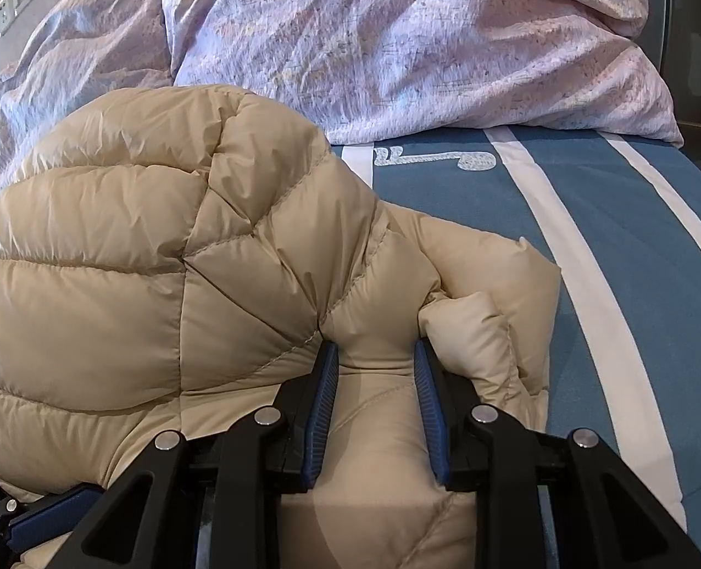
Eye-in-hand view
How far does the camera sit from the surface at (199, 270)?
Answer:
Around 10 cm.
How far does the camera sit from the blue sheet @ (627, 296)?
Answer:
Around 14 cm.
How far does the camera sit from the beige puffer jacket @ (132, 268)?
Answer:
Around 9 cm.
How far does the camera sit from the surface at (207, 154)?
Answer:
Around 11 cm.
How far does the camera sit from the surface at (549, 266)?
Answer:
Around 11 cm.
